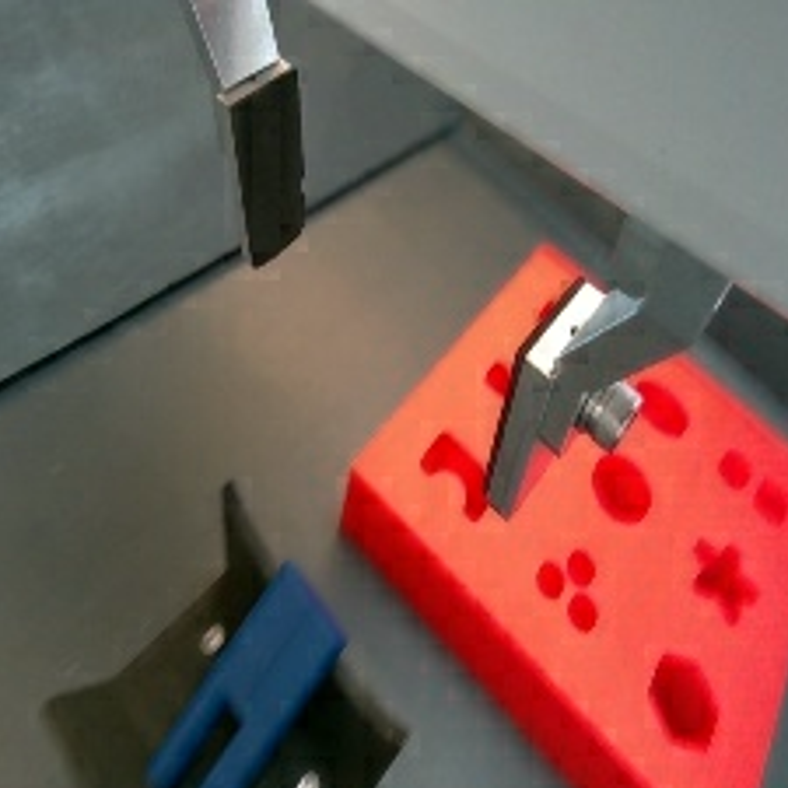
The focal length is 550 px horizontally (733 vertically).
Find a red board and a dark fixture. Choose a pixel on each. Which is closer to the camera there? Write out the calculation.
Red board: at (618, 562), depth ≈ 30.4 cm
Dark fixture: at (124, 719), depth ≈ 26.5 cm
Comparison: 26.5 < 30.4
Answer: dark fixture
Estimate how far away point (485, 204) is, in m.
0.520
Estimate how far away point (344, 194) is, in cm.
49.4
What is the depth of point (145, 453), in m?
0.346
